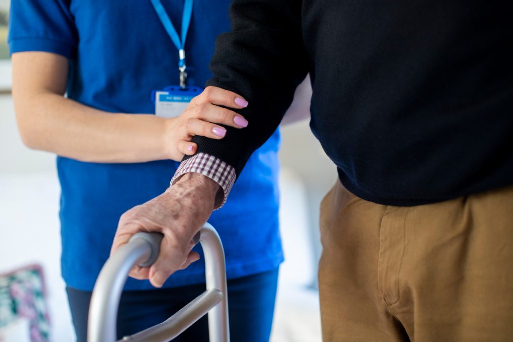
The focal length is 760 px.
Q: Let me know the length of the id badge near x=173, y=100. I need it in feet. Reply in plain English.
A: About 0.3 ft.
